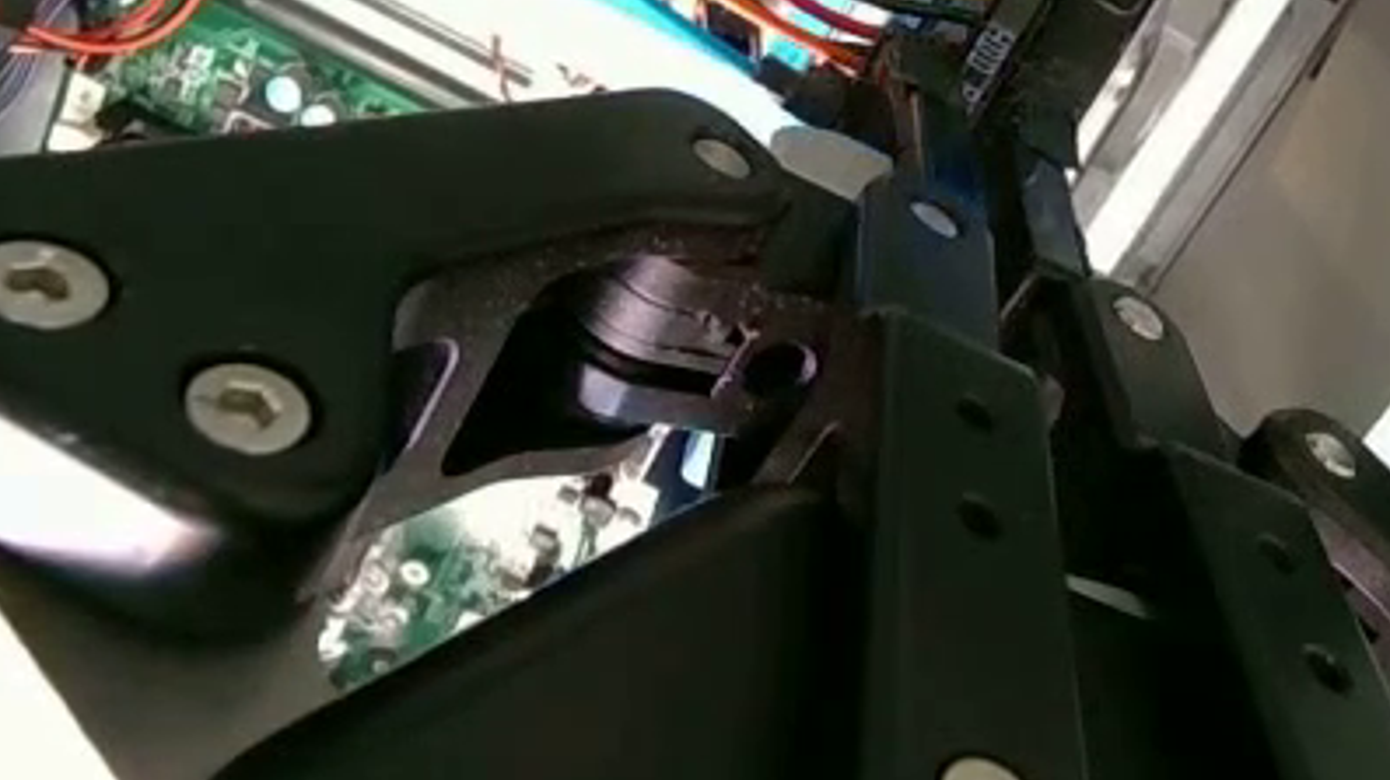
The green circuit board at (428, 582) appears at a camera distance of 37.0 centimeters.
